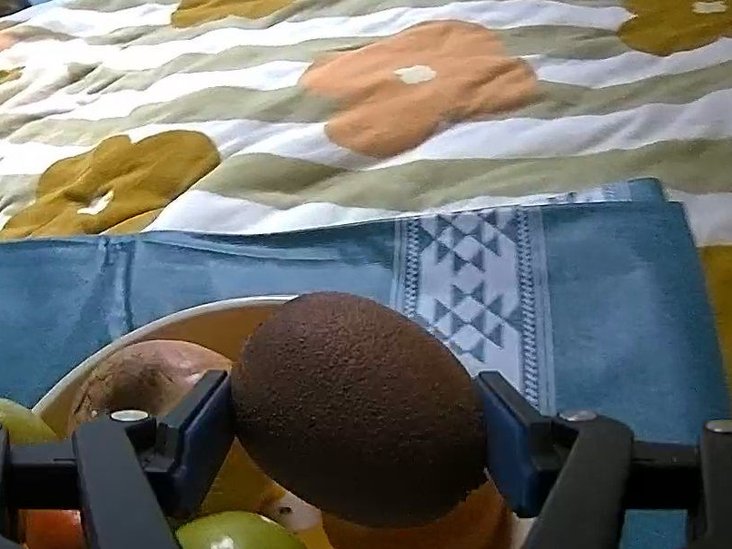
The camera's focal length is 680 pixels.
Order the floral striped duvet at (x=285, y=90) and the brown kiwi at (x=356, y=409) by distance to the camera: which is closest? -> the brown kiwi
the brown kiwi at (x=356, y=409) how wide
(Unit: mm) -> Around 54 mm, I'd say.
